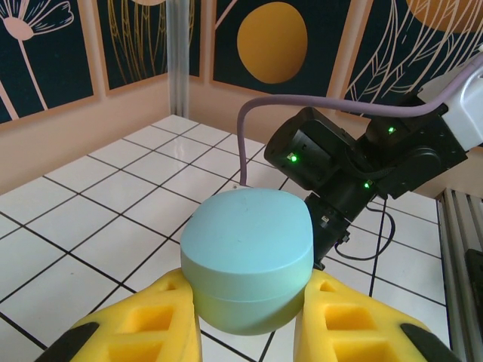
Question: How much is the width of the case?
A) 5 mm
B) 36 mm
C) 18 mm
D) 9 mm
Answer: B)

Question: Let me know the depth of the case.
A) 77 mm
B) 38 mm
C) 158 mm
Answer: A)

